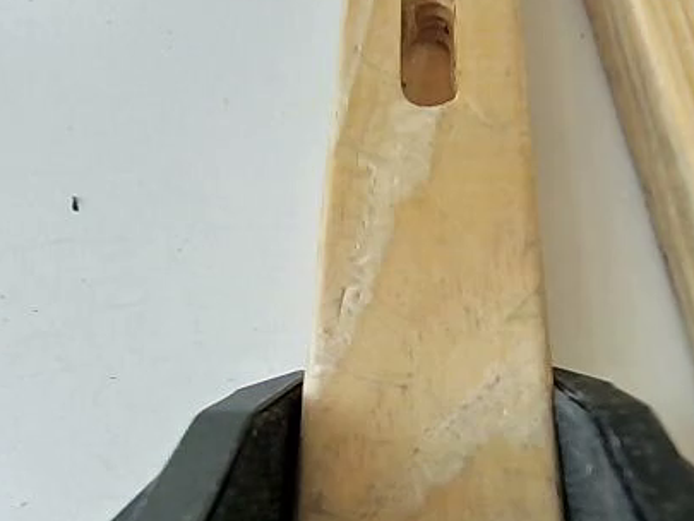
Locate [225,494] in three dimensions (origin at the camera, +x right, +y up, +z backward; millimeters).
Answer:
(-14, -27, -59)

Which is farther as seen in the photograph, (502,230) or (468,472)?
(502,230)

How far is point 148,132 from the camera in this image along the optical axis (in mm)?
144

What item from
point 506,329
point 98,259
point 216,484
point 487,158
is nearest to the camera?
point 216,484

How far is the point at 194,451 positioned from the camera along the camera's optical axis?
0.067 m

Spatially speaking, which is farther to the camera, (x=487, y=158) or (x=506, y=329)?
(x=487, y=158)

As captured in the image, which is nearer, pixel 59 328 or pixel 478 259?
pixel 478 259

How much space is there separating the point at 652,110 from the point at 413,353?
0.296ft

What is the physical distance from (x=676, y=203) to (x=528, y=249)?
4.9 cm

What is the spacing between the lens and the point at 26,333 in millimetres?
119

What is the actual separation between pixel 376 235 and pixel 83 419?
70mm

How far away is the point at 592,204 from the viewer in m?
0.130

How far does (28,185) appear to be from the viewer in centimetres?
13.8

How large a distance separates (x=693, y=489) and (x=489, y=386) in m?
0.031

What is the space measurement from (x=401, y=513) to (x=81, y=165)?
116 millimetres

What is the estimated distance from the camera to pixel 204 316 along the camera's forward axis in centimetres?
11.9

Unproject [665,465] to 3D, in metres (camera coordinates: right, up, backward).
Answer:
(0.038, -0.024, -0.056)

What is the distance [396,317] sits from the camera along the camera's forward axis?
3.35 inches

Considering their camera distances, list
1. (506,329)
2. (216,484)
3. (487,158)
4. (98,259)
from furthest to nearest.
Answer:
(98,259), (487,158), (506,329), (216,484)

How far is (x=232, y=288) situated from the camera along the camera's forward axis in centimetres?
12.2

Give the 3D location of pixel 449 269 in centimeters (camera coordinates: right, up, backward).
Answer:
(1.8, -0.2, -8.9)

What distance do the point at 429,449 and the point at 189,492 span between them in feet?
0.108

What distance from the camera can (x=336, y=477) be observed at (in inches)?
2.83
